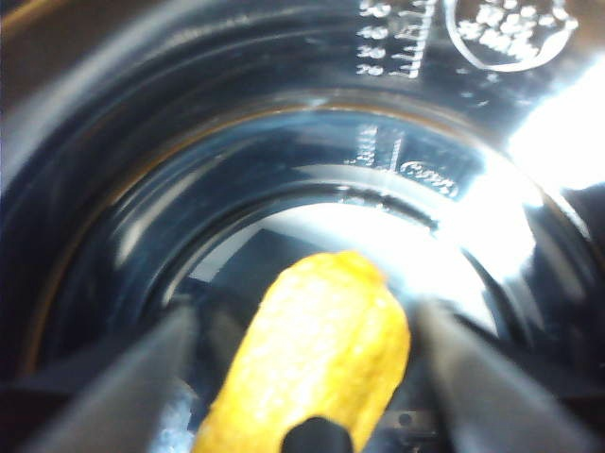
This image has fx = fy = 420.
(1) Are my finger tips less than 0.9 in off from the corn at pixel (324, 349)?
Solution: no
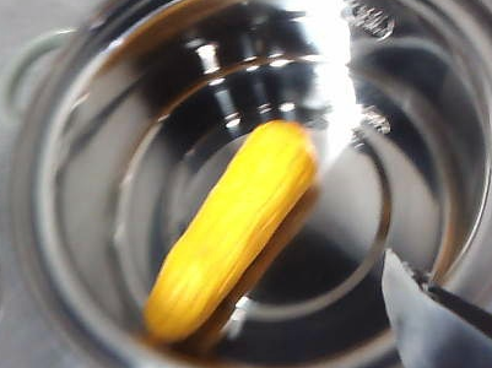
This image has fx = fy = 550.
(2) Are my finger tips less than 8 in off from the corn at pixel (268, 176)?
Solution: yes
